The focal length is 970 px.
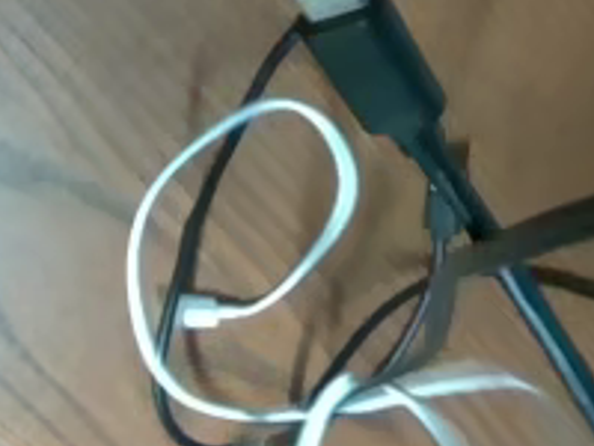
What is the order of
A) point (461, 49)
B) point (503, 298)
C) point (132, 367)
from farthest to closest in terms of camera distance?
point (503, 298)
point (132, 367)
point (461, 49)

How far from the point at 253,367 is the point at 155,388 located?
38 mm

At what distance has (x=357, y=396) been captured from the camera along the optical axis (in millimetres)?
402

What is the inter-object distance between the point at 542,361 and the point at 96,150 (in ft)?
0.687

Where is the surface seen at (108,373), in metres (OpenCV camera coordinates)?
(-0.071, 0.055, 0.373)

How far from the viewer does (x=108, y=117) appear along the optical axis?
0.328 meters

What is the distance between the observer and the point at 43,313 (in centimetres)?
35.5

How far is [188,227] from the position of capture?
1.158 ft

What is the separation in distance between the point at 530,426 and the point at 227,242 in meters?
0.166

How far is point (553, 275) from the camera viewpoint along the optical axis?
39.9 centimetres

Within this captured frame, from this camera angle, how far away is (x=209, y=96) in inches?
13.08

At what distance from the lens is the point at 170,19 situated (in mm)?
317

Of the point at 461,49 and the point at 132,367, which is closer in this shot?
the point at 461,49

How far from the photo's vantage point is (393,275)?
0.382 meters

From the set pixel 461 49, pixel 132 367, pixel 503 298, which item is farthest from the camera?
pixel 503 298

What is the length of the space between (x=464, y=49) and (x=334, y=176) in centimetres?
6.6

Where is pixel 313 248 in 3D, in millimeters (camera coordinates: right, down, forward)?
(6, 9, 368)

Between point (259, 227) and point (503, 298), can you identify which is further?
point (503, 298)

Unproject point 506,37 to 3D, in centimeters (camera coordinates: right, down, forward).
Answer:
(7.6, -6.8, 34.7)

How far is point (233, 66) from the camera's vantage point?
0.329 meters

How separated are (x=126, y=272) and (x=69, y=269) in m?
0.020

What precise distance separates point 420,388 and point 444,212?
8.0cm
